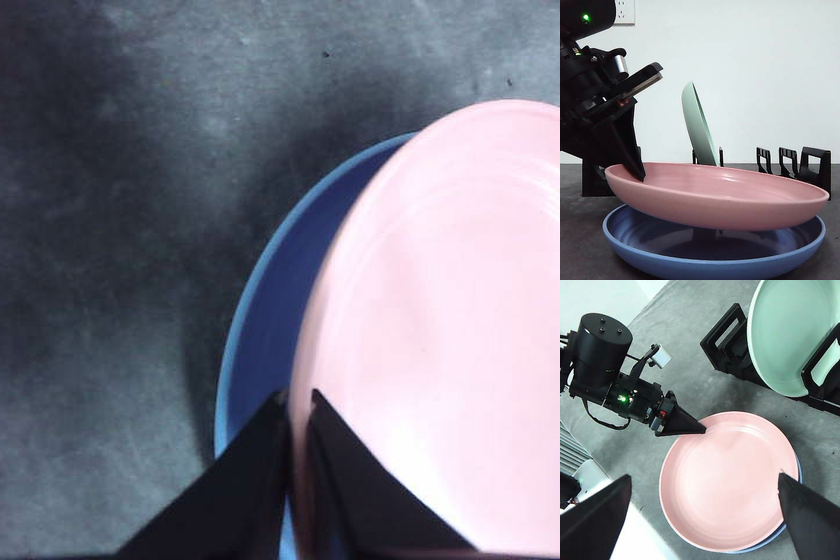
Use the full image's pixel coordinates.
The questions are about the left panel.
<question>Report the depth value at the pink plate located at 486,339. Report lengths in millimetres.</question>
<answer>approx. 151 millimetres</answer>
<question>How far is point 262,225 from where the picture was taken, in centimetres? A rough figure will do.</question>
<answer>approx. 19 centimetres</answer>
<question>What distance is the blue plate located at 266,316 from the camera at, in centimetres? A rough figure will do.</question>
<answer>approx. 18 centimetres</answer>
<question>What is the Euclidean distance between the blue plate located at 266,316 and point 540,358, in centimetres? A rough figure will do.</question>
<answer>approx. 9 centimetres</answer>
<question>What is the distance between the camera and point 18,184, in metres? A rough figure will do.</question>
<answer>approx. 0.16 metres</answer>
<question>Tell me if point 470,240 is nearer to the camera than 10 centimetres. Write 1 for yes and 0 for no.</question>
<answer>0</answer>
